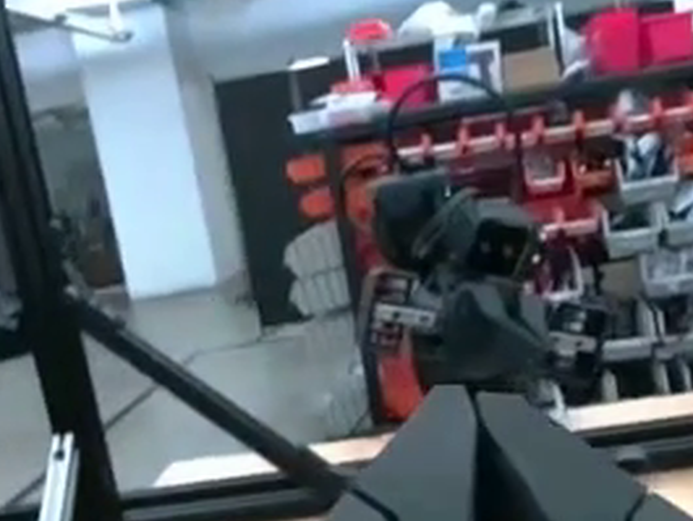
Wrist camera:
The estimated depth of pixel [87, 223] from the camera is 4.61 m.
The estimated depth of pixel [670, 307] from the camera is 2.26 m.
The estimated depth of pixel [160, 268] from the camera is 4.57 m.
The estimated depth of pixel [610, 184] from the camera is 2.23 m.
